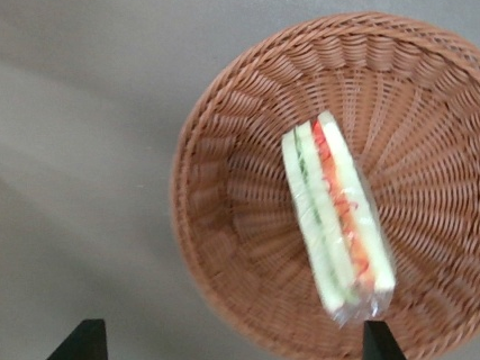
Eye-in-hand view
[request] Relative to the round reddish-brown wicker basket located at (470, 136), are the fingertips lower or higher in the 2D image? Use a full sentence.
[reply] The fingertips are lower in the 2D image.
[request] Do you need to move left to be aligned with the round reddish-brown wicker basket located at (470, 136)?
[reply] no
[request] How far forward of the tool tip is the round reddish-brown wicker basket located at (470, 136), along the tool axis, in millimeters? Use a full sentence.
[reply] The fingertips would draw even with the round reddish-brown wicker basket located at (470, 136) after a forward move of 206 mm.
